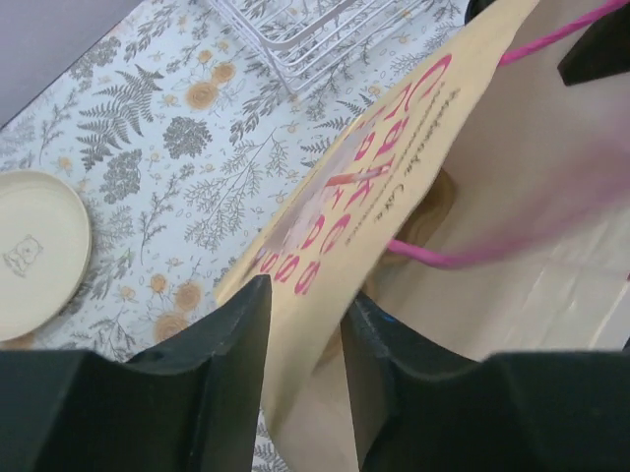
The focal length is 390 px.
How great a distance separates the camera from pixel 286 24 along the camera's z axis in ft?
1.622

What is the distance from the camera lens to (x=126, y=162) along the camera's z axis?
0.472 metres

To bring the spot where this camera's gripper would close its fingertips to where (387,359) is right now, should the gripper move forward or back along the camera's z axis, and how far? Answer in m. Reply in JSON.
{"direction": "back", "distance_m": 0.078}

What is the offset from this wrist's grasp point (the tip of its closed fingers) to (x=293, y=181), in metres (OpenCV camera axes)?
(-0.014, -0.084, 0.291)

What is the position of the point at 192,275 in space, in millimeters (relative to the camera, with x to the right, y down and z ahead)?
(-127, 40, 426)

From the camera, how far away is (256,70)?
1.581 ft

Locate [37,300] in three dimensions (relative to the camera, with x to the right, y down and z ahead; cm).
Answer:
(-30.6, 6.9, 43.4)

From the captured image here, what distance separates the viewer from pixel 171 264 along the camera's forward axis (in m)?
0.432

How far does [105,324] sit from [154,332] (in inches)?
2.30

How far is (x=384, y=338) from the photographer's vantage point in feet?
0.280

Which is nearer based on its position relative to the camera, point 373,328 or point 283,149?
point 373,328

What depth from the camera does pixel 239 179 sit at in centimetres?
44.8

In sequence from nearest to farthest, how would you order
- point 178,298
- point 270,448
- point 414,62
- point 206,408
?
point 206,408 → point 270,448 → point 178,298 → point 414,62

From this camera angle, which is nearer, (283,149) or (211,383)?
(211,383)

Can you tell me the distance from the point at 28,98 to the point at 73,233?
22.9cm

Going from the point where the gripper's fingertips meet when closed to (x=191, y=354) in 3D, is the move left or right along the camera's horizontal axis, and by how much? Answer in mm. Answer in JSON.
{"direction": "left", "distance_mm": 21}

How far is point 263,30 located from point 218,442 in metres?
0.526

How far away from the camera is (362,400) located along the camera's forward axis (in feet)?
0.310

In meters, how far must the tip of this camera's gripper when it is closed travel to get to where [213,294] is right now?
0.285

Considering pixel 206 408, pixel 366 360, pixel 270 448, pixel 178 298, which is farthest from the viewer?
pixel 178 298

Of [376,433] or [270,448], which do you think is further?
[270,448]

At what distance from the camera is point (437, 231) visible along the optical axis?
305mm

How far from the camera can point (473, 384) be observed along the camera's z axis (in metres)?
0.039

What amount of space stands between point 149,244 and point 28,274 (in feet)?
0.485

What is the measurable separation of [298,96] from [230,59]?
10.8 cm

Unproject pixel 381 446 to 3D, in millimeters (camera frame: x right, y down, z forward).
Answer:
(14, 40, 73)

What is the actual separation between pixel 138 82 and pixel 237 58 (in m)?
0.135
